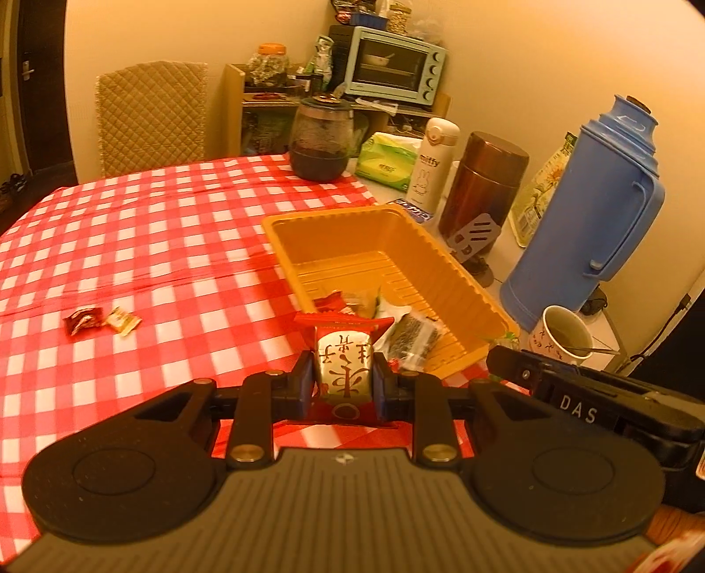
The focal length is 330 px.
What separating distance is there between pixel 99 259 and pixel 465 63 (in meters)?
1.420

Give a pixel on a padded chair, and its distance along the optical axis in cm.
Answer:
[151,114], 93.9 cm

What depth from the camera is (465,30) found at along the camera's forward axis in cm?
101.7

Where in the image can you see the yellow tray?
(396, 247)

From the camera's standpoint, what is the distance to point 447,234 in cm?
56.6

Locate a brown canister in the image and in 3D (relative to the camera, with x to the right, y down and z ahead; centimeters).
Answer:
(482, 184), at (22.6, -15.1, 48.4)

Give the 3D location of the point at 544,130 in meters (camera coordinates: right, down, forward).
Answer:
(0.673, -0.495, 0.868)

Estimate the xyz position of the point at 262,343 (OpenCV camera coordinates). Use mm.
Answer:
(-86, 69, 341)

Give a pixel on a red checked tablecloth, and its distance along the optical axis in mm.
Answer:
(153,247), 424 mm

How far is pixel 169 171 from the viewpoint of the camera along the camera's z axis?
60.4 cm

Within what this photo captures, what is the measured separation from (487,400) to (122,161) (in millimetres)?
1326

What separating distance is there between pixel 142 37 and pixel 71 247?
1.091 meters

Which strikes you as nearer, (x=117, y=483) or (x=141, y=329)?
(x=117, y=483)

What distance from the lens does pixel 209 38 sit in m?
0.997

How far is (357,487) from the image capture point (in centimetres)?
5.1

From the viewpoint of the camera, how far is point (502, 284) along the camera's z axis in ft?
1.586

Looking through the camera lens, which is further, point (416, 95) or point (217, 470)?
point (416, 95)

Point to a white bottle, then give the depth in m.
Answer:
(434, 163), 0.557 m

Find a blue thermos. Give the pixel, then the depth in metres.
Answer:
(590, 211), 0.308 metres

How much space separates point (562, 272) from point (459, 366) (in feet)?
0.722

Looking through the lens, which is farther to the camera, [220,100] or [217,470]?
[220,100]

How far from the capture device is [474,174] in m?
0.486

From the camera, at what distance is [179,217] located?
0.485 meters
